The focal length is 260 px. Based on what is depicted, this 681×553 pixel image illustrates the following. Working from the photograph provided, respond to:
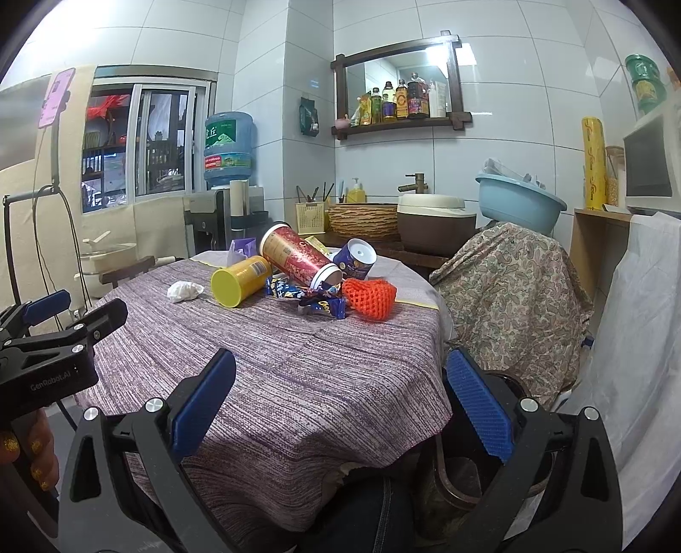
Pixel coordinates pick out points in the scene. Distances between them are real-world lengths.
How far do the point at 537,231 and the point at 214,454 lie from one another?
0.90 meters

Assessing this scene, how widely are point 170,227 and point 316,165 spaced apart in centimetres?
86.3

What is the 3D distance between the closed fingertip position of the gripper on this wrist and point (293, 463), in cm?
15.8

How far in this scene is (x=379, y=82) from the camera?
3.745 ft

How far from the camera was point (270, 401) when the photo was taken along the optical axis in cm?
22.4

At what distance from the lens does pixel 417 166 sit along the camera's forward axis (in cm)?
116.0

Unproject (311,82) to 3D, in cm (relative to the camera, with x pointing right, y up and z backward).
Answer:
(-16.1, 105.4, -114.6)

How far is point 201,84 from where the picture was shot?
1.09 metres

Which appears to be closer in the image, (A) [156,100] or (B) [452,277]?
(B) [452,277]

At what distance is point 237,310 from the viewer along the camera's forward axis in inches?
16.44

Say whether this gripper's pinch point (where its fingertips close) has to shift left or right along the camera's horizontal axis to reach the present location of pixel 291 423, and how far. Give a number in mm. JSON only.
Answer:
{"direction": "left", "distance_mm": 44}

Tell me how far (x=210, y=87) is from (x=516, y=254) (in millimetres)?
1752

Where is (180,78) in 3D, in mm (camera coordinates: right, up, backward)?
(-915, 1124, -959)

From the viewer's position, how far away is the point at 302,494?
0.21m

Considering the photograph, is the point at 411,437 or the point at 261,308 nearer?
the point at 411,437

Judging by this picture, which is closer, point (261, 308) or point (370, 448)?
point (370, 448)

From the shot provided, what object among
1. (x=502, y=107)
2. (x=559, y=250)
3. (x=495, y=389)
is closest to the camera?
(x=495, y=389)

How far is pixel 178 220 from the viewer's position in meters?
1.21

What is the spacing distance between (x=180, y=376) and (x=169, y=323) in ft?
0.51

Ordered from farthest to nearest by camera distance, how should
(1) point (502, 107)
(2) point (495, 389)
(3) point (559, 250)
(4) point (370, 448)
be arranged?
(1) point (502, 107)
(3) point (559, 250)
(4) point (370, 448)
(2) point (495, 389)

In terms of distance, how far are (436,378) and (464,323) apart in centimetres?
51.5

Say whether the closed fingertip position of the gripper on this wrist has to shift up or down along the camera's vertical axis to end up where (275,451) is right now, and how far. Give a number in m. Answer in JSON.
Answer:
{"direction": "down", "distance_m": 0.119}

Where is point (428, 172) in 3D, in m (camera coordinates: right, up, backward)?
(0.420, 0.493, -1.134)

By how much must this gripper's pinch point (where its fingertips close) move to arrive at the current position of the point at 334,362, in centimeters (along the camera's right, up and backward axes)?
(-0.8, -6.3, -15.7)

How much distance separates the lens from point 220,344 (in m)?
0.31

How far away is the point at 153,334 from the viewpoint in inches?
12.53

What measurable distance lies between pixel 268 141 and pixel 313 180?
0.32m
